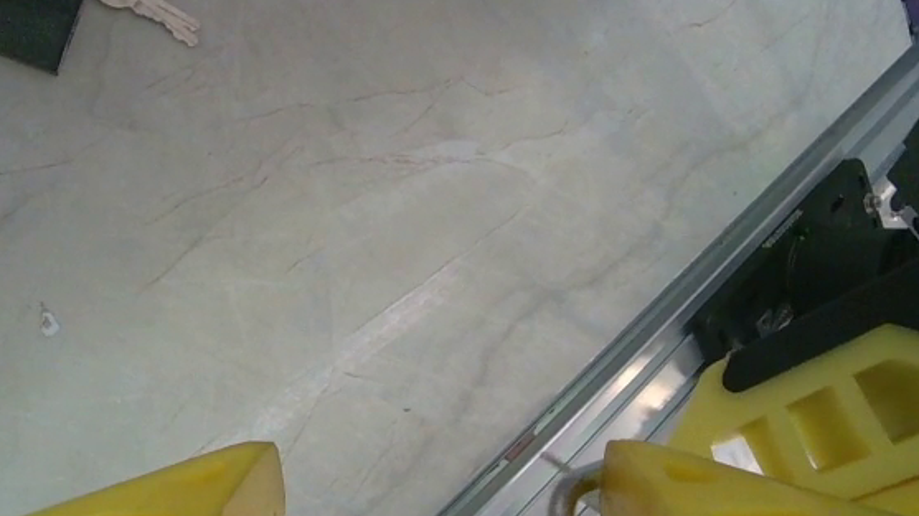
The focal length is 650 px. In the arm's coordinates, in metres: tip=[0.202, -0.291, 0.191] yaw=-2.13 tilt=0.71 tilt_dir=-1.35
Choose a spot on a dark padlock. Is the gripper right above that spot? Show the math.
Dark padlock: at (22, 9)
Going straight down, the gripper lands at: (197, 335)
Error right in the picture: about -0.057 m
Error up in the picture: about 0.107 m
Picture right, in the arm's axes = (cos(yaw), sin(yaw)) = (cos(-2.13), sin(-2.13)) = (-0.531, -0.848)
Picture up, in the arm's axes = (-sin(yaw), cos(yaw)) = (0.848, -0.531)
Move = error right * picture right + error up * picture up = -0.057 * (-0.531, -0.848) + 0.107 * (0.848, -0.531) = (0.121, -0.008) m
Target = tip + move = (0.202, -0.291) + (0.121, -0.008) = (0.323, -0.299) m
Distance to move = sqrt(0.121^2 + (-0.008)^2) = 0.121 m
Lined up (within 0.02 m)? 0.121 >= 0.02, so no
